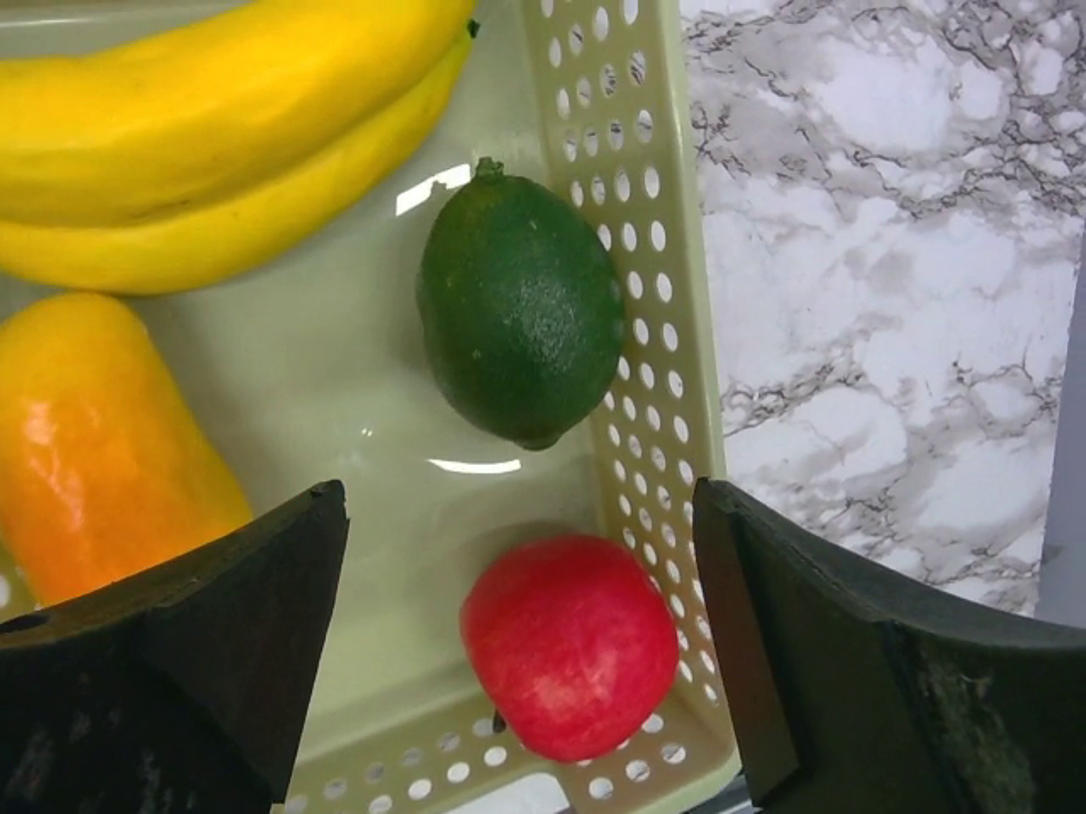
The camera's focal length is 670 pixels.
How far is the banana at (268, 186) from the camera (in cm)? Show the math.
Physical size ≈ 11.9 cm
Edges: (36, 282), (438, 118)
Size in the image = √((438 − 36)² + (282 − 118)²) = 434 px
Distance = focal length × physical size ÷ size in the image = 670 × 11.9 ÷ 434 = 18.4 cm
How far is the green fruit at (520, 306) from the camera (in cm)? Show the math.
Physical size ≈ 7.1 cm
Edges: (462, 416), (573, 208)
Size in the image = √((573 − 462)² + (416 − 208)²) = 236 px
Distance = focal length × physical size ÷ size in the image = 670 × 7.1 ÷ 236 = 20.2 cm
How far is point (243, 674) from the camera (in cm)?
9.8
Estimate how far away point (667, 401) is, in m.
0.210
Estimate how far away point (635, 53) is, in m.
0.178
